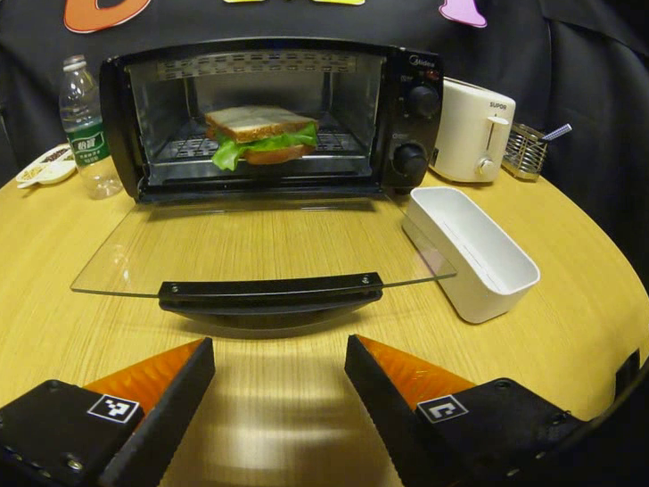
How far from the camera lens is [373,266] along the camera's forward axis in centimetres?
23.8

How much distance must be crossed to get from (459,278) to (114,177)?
395 mm

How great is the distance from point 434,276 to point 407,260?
0.115ft

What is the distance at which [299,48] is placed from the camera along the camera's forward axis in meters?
0.185

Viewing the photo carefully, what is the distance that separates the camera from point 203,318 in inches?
6.04

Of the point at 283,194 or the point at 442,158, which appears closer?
the point at 283,194

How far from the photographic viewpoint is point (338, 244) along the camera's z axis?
0.256 meters

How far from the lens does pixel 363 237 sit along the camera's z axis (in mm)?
266

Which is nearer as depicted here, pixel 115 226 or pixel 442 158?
pixel 115 226

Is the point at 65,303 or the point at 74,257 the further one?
the point at 74,257

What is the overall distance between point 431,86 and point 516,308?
24.1cm

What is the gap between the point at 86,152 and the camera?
0.228 m

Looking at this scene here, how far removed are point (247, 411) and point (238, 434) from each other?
0.018 metres

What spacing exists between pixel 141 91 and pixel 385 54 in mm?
238

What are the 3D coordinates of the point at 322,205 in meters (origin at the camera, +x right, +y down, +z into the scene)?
(-0.002, -0.046, 0.302)

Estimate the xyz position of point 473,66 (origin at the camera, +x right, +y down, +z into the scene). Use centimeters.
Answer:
(44.6, -53.7, 56.5)

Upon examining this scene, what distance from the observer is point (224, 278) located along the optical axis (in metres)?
0.213

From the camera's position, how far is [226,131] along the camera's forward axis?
251 millimetres

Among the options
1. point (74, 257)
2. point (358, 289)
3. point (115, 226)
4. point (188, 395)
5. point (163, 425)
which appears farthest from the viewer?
point (115, 226)

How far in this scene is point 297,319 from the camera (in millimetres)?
165

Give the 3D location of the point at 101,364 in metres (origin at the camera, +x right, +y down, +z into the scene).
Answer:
(-0.148, 0.101, 0.134)

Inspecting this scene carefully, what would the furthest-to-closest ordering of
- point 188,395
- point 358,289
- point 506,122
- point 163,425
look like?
point 506,122, point 358,289, point 188,395, point 163,425

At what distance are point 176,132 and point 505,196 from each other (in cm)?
48.2
